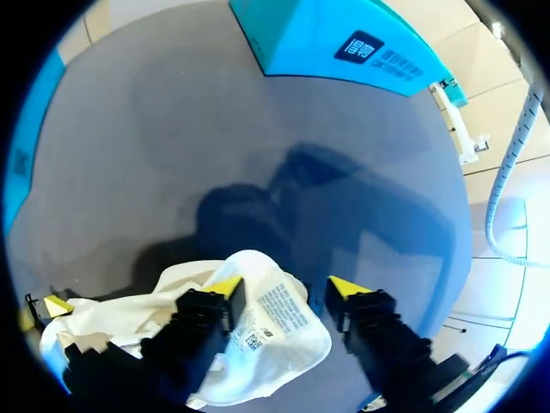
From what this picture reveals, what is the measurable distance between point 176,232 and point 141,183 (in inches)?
2.26

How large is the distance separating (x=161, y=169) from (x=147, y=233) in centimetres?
5.7

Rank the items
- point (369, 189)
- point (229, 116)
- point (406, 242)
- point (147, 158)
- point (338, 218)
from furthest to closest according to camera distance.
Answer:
point (406, 242) > point (369, 189) > point (338, 218) > point (229, 116) > point (147, 158)

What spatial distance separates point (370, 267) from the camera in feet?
0.650

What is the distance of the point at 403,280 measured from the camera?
22.2 cm

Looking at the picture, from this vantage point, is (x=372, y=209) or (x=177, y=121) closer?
(x=177, y=121)

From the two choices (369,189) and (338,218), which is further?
(369,189)

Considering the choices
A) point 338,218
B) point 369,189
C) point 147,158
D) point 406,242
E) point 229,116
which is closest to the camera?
point 147,158

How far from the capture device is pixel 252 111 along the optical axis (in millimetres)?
163

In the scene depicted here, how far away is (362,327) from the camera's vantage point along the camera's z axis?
0.206 feet

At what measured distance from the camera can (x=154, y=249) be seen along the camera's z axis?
0.123m

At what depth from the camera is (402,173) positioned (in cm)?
23.7

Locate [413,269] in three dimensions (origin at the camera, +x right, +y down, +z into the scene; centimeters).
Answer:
(20.9, 9.6, 23.4)

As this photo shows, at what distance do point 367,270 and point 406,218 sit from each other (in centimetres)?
10.9

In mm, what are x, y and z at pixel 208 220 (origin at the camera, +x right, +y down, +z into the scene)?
(-66, 8, 143)

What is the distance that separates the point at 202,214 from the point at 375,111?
0.920 feet

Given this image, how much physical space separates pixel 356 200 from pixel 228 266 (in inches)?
6.07

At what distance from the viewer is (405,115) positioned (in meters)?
0.270

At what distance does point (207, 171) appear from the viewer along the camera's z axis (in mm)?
145

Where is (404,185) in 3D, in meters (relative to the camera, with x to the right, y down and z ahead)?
(0.182, -0.041, 0.236)

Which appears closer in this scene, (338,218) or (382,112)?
(338,218)

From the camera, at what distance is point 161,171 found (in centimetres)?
13.0

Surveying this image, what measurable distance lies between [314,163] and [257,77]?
12.4cm
